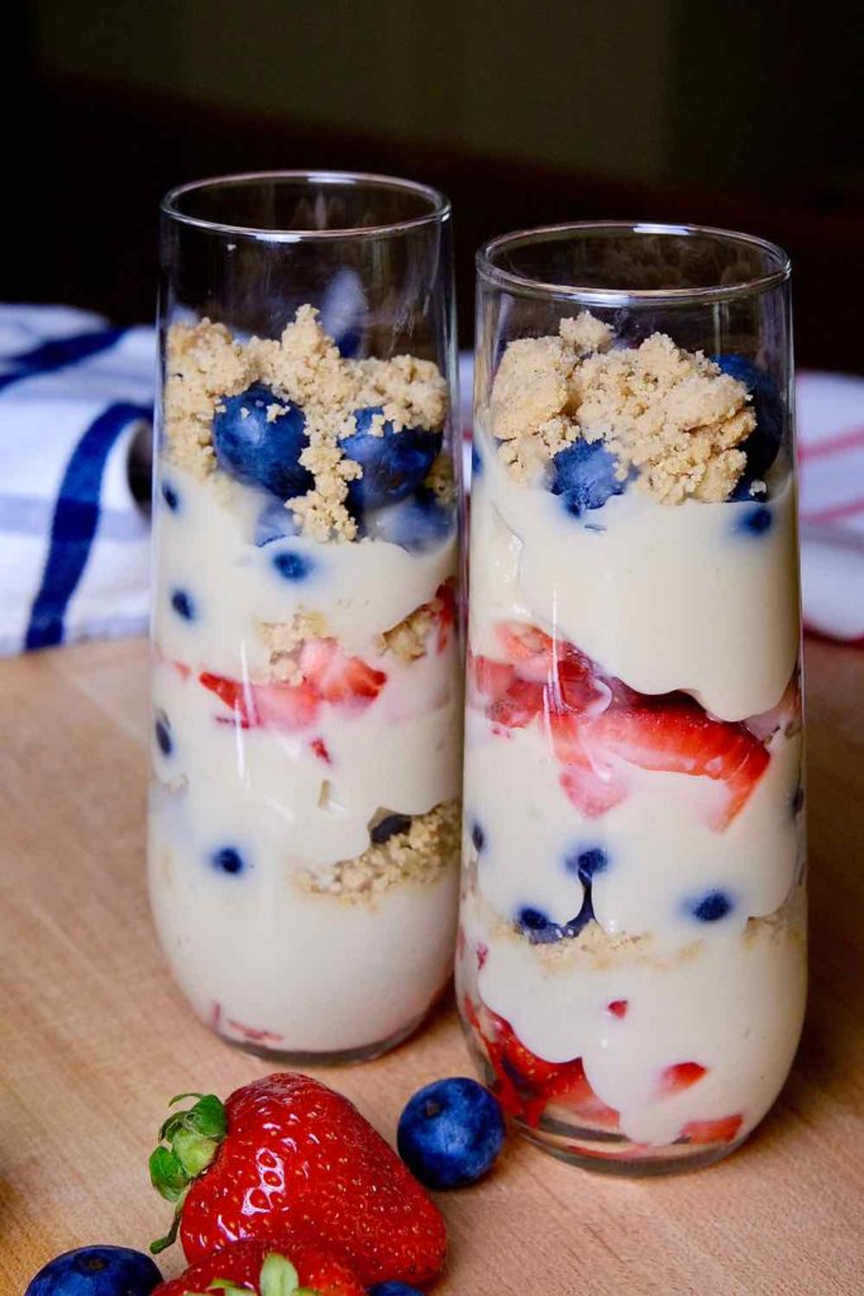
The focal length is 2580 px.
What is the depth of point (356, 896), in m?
0.43
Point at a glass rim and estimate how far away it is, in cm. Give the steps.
Location: (629, 292)
Opposite edges: (476, 262), (789, 267)
Apparent size = √((789 − 476)² + (267 − 262)²) = 313 px
Physical size ≈ 4.7 cm
Depth = focal length × physical size / apparent size = 2580 × 4.7 / 313 = 38.7 cm
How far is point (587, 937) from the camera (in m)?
0.40
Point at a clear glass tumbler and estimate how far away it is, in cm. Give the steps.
Location: (633, 691)
Opposite edges: (626, 224), (633, 1171)
Apparent size = √((633 − 626)² + (1171 − 224)²) = 947 px
Physical size ≈ 14.4 cm
Depth = focal length × physical size / apparent size = 2580 × 14.4 / 947 = 39.2 cm
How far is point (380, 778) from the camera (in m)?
0.42
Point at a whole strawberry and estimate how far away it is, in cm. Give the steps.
Location: (295, 1181)
Opposite edges: (161, 1134), (445, 1233)
Apparent size = √((445 − 161)² + (1233 − 1134)²) = 301 px
Physical size ≈ 4.5 cm
Depth = focal length × physical size / apparent size = 2580 × 4.5 / 301 = 38.6 cm
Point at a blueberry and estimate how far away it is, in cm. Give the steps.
Location: (764, 420)
Opposite edges: (752, 361), (752, 496)
Apparent size = 496 − 361 = 135 px
Physical size ≈ 2.0 cm
Depth = focal length × physical size / apparent size = 2580 × 2.0 / 135 = 38.2 cm
